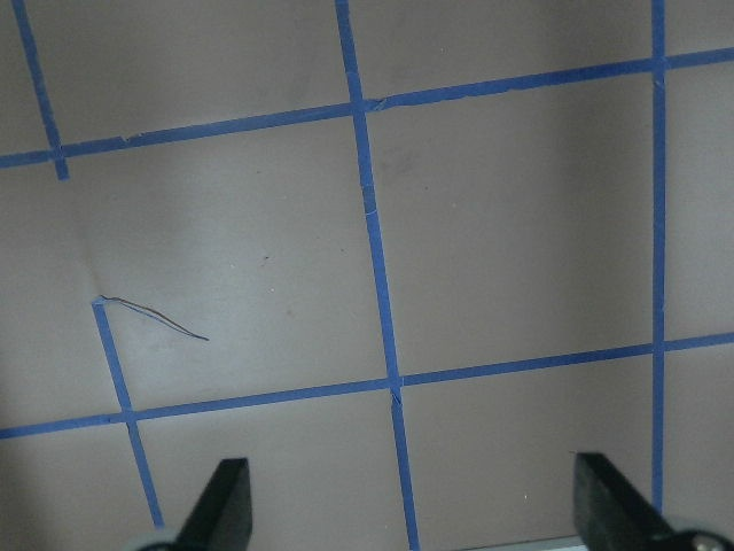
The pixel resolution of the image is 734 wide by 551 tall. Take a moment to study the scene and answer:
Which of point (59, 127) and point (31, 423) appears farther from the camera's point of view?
point (31, 423)

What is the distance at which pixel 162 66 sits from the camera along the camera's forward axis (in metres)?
0.416

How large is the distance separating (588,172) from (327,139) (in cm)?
21.6

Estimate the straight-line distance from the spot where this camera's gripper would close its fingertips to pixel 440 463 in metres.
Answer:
0.371

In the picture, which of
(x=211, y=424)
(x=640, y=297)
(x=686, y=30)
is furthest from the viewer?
(x=211, y=424)

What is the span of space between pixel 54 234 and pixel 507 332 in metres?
0.398

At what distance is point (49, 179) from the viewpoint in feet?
1.435

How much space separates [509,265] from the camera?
45.8cm

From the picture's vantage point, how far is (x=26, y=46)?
411mm

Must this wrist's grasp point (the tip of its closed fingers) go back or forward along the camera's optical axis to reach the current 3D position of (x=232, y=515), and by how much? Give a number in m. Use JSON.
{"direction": "back", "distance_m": 0.033}

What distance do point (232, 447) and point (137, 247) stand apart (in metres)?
0.203

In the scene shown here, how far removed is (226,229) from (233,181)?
0.131 ft

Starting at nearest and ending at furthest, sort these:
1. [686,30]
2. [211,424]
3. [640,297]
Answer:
[686,30] → [640,297] → [211,424]

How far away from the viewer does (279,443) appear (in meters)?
0.501

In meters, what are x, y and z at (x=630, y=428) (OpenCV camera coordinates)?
(0.244, 0.143, 0.498)

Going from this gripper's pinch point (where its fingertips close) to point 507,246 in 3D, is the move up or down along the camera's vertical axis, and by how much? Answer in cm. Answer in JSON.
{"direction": "up", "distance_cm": 8.3}

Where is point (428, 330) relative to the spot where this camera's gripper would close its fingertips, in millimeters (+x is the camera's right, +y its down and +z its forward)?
(40, -9, 313)

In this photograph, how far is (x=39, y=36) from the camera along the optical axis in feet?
1.343

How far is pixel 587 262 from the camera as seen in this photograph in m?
0.457

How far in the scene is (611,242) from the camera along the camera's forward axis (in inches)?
17.84

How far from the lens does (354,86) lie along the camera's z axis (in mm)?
420

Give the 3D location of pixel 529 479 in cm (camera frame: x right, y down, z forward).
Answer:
(15.3, 19.5, 51.2)

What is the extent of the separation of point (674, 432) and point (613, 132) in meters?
0.286

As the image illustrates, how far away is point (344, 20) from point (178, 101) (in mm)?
145

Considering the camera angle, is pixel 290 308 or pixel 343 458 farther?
pixel 343 458

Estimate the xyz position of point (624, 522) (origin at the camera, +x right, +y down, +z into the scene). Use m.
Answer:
(0.056, 0.054, 0.116)
